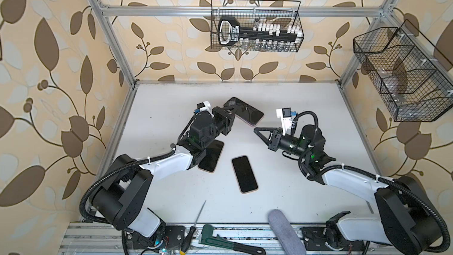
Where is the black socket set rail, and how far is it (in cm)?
(230, 32), 85.1 cm
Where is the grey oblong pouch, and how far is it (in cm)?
(285, 231), 73.3 cm
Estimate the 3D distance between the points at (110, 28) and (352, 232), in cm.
118.0
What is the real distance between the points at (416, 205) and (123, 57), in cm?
122.0
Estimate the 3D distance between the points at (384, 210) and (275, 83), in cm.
83.6
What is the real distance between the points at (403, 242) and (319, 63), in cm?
89.0
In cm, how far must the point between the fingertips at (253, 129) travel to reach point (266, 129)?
5.2
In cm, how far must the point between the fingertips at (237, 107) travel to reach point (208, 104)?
10.9
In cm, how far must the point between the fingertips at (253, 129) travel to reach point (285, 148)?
12.8
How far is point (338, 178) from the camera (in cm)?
57.6
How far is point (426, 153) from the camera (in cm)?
75.1
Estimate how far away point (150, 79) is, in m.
1.259
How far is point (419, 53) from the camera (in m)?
0.735
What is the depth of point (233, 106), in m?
0.813
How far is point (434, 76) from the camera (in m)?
0.686
